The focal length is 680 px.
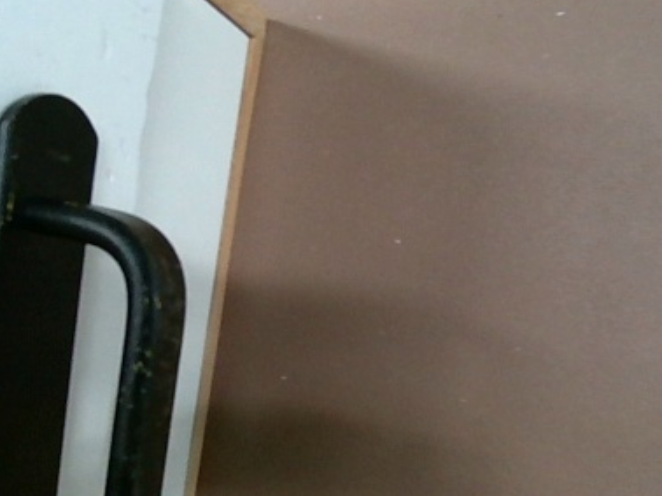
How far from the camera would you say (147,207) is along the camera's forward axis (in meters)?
0.229

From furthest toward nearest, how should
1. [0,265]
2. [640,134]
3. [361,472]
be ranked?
1. [361,472]
2. [640,134]
3. [0,265]

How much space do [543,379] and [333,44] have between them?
16.1 centimetres

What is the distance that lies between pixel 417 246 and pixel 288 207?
5.8cm

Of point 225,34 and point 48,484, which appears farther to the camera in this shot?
point 225,34

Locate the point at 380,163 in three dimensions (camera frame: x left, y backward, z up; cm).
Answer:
(-2.1, -28.1, 3.4)

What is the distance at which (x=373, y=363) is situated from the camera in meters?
0.281

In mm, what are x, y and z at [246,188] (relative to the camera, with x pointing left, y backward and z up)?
(36, -297, 25)

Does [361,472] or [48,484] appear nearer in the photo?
[48,484]

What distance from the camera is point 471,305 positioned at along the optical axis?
27.1 cm

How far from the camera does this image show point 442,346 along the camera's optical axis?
0.274 metres

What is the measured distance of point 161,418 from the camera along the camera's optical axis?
0.436 feet

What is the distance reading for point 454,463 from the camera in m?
0.271

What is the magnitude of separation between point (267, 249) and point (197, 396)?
7.0 centimetres

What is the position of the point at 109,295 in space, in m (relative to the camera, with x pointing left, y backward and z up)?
(0.059, -0.181, -0.013)

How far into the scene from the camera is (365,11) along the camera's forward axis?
28.4cm

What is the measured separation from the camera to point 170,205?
24.4 centimetres

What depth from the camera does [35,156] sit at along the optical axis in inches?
5.59

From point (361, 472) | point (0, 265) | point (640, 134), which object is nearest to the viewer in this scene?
point (0, 265)

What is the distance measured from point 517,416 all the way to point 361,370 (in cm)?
6.6

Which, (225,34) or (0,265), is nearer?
(0,265)

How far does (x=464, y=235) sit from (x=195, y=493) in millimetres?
166

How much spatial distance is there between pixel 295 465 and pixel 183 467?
0.156 feet
